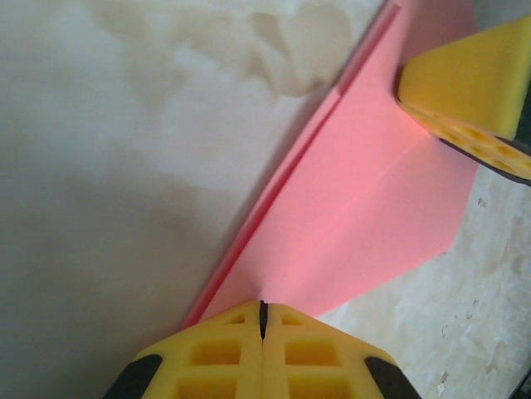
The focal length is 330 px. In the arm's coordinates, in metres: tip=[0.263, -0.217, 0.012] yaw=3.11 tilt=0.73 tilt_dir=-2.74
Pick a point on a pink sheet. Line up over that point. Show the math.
Pink sheet: at (363, 201)
Spot straight below the gripper: (256, 317)
Gap right in the picture ≈ 0.048 m
Gap up in the picture ≈ 0.031 m
Picture right, in the arm's axes = (cos(yaw), sin(yaw)) = (cos(3.11), sin(3.11)) = (-1.000, 0.032)
Picture up, in the arm's axes = (-sin(yaw), cos(yaw)) = (-0.032, -1.000)
Move = gap right × picture right + gap up × picture up = 0.048 × (-1.000, 0.032) + 0.031 × (-0.032, -1.000) = (-0.049, -0.029) m
Goal = tip + move = (0.263, -0.217) + (-0.049, -0.029) = (0.214, -0.246) m
Length of the move = √((-0.049)² + (-0.029)²) = 0.057 m
Lined up to begin with (within 0.02 m)? 0.057 ≥ 0.02, so no
